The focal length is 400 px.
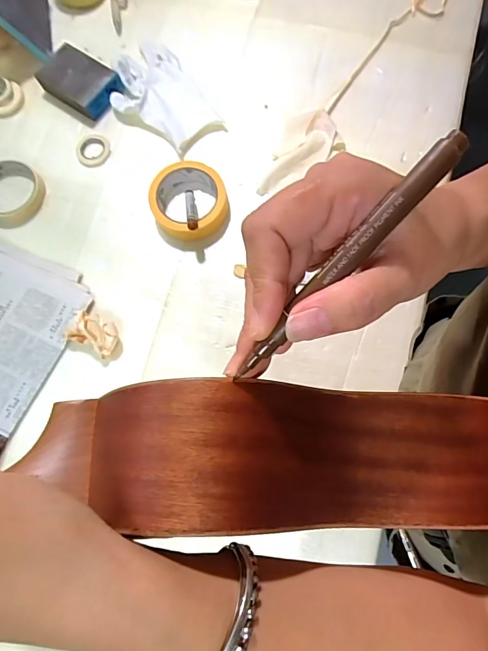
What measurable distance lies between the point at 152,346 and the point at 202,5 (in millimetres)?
540

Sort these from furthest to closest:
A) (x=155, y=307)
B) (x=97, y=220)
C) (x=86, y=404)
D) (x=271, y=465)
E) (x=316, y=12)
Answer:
(x=316, y=12)
(x=97, y=220)
(x=155, y=307)
(x=86, y=404)
(x=271, y=465)

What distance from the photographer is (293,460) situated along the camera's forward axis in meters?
0.173

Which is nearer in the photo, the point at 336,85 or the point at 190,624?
the point at 190,624

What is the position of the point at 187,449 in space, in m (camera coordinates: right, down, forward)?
(-0.021, 0.050, 0.157)

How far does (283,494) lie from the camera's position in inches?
6.50

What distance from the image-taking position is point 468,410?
0.655 feet

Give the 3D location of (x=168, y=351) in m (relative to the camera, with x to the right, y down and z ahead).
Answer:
(-0.092, 0.040, 0.534)

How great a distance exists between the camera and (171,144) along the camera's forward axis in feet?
2.049

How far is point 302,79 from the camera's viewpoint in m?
0.633

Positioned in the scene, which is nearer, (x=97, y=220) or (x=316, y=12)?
(x=97, y=220)

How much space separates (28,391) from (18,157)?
33.4 centimetres

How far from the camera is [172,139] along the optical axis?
2.043ft

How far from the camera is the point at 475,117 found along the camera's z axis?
4.518ft

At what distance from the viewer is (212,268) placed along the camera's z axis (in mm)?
561

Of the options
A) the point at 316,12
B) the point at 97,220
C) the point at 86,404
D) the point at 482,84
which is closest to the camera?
the point at 86,404

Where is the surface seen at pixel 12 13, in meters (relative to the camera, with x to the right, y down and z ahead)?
(-0.301, -0.406, 0.667)

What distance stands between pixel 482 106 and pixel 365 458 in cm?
160.3

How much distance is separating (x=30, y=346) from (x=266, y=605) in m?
0.500

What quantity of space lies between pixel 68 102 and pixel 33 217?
0.571ft

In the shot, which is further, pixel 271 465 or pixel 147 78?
pixel 147 78

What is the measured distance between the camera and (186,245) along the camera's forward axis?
22.63 inches

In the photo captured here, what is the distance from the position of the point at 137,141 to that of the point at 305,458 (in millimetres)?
584
